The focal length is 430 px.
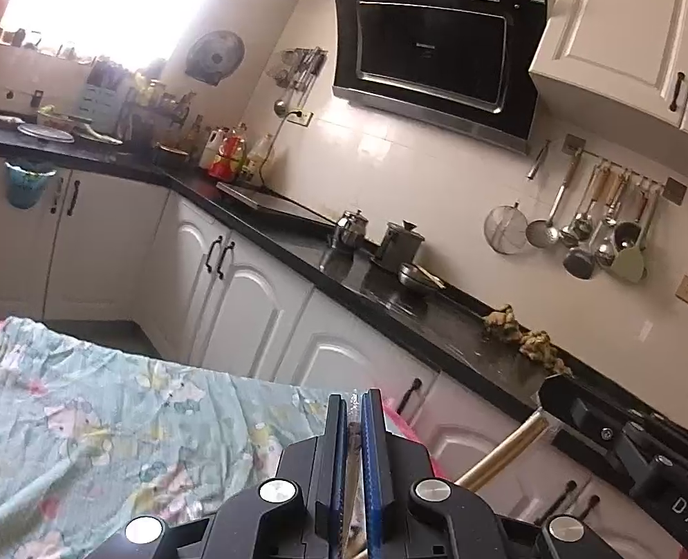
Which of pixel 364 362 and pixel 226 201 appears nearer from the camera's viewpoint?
pixel 364 362

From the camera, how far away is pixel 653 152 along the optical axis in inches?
39.24

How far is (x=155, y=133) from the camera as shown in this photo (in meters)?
1.771

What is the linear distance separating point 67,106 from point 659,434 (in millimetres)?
2051

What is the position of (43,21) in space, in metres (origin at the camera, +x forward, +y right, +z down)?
(1.236, -1.280, -1.143)

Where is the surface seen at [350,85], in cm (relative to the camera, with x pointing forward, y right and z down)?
(164.9, 2.5, -81.0)

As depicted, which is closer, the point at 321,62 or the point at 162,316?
the point at 162,316

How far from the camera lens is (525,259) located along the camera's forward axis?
1.280m

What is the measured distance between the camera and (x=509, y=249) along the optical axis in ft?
4.278

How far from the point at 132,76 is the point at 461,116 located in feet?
4.732

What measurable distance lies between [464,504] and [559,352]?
1285mm

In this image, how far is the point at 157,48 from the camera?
5.536ft

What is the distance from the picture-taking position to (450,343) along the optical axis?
88.5 cm

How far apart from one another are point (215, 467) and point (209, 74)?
1.952 metres

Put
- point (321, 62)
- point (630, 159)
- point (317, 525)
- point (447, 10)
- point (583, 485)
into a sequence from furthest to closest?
1. point (321, 62)
2. point (447, 10)
3. point (630, 159)
4. point (583, 485)
5. point (317, 525)

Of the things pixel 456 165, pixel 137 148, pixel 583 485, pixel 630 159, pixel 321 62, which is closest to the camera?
pixel 583 485

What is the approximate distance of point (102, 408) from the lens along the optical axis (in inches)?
19.64

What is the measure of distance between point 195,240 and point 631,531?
147.6cm

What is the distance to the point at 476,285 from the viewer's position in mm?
1372

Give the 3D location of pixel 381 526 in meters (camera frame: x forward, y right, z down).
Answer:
(0.067, 0.007, 0.044)

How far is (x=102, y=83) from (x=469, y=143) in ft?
5.162

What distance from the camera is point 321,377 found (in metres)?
1.037

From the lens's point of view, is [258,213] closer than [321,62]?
Yes
